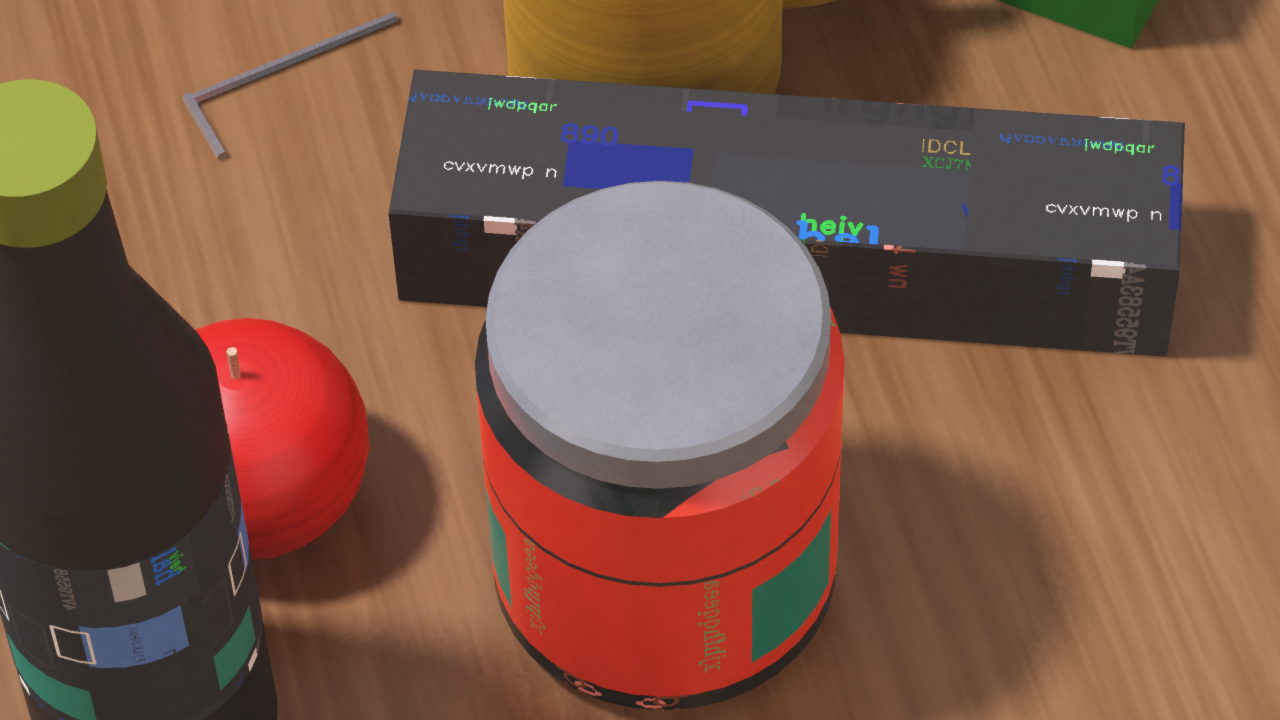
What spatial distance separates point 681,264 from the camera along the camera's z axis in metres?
0.933

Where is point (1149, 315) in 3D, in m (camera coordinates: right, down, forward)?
(0.132, -0.011, 1.038)

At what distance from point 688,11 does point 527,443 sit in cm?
16.5

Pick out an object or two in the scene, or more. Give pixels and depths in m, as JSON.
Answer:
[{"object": "hex key", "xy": [270, 69], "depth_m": 1.112}, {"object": "jar", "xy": [661, 444], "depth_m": 0.904}]

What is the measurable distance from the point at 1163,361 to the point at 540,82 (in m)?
0.179

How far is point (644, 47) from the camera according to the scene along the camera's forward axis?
3.447 feet

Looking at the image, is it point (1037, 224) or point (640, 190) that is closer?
point (640, 190)

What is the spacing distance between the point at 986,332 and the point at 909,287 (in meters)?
0.027

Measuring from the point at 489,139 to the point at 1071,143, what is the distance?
0.497 feet

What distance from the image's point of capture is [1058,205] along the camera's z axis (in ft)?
3.389

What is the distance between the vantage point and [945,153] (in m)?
1.043

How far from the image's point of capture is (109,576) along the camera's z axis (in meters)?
0.889

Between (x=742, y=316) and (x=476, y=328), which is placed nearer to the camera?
(x=742, y=316)

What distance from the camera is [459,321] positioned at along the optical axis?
106.5cm

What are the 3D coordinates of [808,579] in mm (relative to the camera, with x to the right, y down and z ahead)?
(41, 53, 973)

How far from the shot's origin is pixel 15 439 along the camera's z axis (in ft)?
2.817

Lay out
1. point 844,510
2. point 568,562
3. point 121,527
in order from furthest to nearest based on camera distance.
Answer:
1. point 844,510
2. point 568,562
3. point 121,527

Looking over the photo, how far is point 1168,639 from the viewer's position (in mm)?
1004
